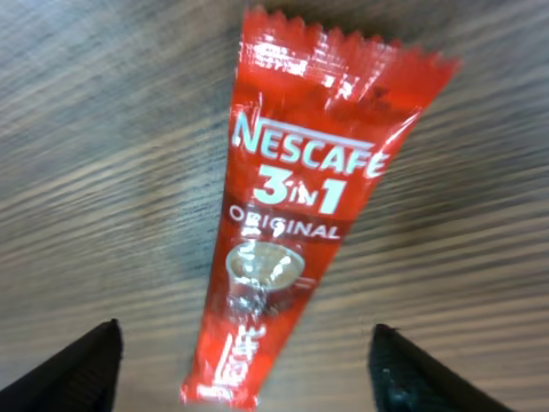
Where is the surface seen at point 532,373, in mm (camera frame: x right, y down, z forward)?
(96, 63, 146)

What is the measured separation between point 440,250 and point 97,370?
0.090 metres

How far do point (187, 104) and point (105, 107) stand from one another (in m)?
0.018

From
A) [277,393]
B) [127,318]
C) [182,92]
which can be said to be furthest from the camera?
[277,393]

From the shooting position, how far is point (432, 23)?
6.5 cm

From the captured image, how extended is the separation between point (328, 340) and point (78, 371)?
0.297 feet

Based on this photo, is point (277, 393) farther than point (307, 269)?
Yes

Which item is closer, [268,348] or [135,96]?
[135,96]

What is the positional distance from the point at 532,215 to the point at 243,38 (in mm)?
80

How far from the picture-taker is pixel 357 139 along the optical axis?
0.235 ft

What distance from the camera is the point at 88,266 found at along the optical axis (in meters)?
0.113

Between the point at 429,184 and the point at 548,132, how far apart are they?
0.024m

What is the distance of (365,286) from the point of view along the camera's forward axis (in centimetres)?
11.4

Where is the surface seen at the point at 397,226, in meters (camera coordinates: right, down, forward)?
(0.031, 0.005, 0.097)

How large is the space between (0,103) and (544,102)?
112 mm

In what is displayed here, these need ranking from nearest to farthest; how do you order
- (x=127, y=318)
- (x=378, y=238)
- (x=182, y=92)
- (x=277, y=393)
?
(x=182, y=92), (x=378, y=238), (x=127, y=318), (x=277, y=393)

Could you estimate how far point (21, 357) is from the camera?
16.1cm

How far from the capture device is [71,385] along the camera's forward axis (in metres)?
0.066

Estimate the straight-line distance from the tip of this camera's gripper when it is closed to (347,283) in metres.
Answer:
0.037

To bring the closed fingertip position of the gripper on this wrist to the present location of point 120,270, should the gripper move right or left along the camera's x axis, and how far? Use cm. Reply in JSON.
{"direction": "left", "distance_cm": 4.1}

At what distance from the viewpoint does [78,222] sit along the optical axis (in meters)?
0.100

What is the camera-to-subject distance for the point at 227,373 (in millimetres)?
126

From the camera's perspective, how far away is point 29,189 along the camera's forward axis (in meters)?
0.093

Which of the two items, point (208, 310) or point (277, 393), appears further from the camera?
point (277, 393)

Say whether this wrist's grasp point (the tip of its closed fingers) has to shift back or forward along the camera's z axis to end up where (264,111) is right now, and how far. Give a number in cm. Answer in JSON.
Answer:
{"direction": "back", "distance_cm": 2.6}

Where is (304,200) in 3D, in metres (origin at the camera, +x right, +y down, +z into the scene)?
(0.006, -0.001, 0.080)

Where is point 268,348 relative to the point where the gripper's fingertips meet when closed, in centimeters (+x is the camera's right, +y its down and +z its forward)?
(0.6, 1.0, 2.3)
